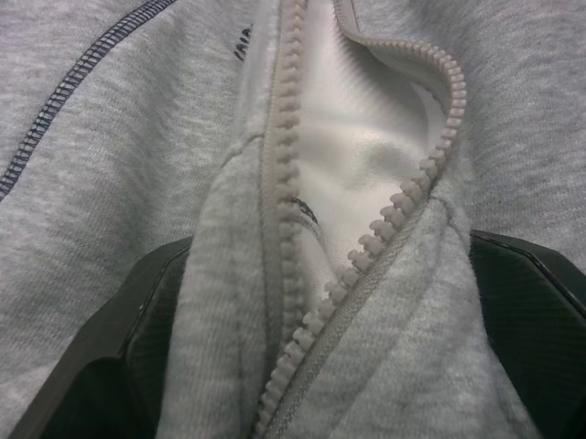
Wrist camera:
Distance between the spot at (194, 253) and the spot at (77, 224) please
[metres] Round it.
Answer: Best guess: 0.04 m.
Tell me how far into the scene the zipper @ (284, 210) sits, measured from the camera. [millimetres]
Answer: Roughly 63 mm from the viewpoint.
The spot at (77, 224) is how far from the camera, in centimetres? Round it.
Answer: It's roughly 8 cm from the lens.
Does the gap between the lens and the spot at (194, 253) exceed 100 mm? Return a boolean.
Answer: False
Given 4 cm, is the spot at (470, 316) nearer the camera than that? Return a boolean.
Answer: False
